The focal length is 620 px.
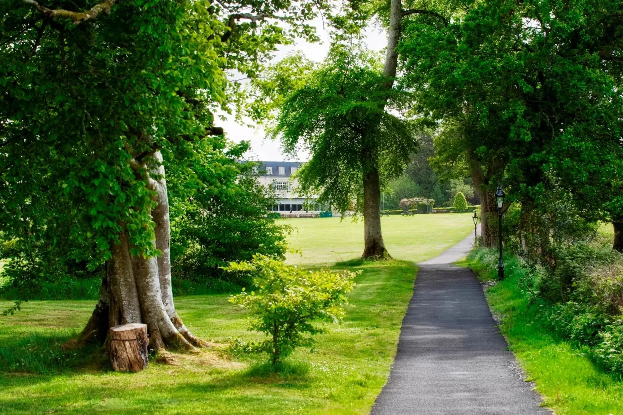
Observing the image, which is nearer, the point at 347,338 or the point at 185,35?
the point at 185,35

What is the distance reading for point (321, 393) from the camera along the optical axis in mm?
8398

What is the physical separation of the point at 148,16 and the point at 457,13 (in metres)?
28.6

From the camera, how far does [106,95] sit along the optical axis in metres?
8.62

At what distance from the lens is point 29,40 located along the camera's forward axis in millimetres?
8992

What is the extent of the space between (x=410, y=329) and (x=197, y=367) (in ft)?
20.6

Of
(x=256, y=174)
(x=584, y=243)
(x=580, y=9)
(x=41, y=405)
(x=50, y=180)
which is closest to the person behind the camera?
(x=41, y=405)

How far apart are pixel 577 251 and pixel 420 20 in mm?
20606

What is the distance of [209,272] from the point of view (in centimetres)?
2414

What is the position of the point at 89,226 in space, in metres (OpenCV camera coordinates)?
(-3.27, 0.29, 9.15)

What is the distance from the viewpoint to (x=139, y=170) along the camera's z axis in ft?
30.6

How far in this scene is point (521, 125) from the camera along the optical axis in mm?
21906

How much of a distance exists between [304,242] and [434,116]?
31372mm

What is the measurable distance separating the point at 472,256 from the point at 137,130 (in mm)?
28734

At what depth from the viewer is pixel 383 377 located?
31.7 feet

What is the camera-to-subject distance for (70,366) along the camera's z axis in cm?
968

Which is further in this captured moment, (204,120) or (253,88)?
(253,88)

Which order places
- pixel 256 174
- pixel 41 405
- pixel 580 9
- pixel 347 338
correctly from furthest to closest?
pixel 256 174 → pixel 580 9 → pixel 347 338 → pixel 41 405

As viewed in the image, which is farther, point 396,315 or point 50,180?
point 396,315

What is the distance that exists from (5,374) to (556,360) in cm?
840

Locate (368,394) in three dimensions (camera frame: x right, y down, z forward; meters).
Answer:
(0.79, 2.58, 8.58)

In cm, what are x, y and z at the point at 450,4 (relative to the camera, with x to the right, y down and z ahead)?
(702, -1024, 3142)

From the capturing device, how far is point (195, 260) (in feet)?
78.6
